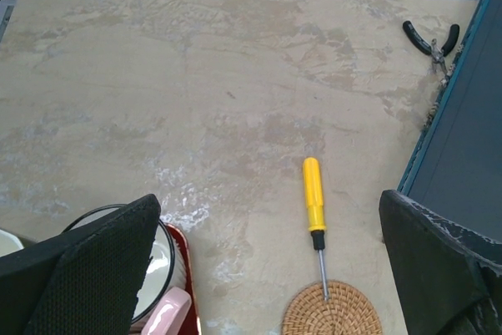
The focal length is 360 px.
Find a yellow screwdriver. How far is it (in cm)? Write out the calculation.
Position in the image: (310, 165)
Opposite edges: (309, 157), (325, 300)
Size in the image = √((325 − 309)² + (300 − 157)²) = 144 px
Real size ≈ 14.6 cm
Distance from the camera = focal length × real size ÷ size in the image = 360 × 14.6 ÷ 144 = 36.5 cm
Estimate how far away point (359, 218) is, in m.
0.391
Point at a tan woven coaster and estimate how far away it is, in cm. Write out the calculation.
Position in the image: (345, 316)
Opposite edges: (288, 307), (373, 307)
Size in the image = 373 − 288 = 85 px
Real size ≈ 8.4 cm
Distance from the camera = focal length × real size ÷ size in the image = 360 × 8.4 ÷ 85 = 35.6 cm
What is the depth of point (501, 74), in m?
0.445
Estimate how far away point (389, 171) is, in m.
0.419
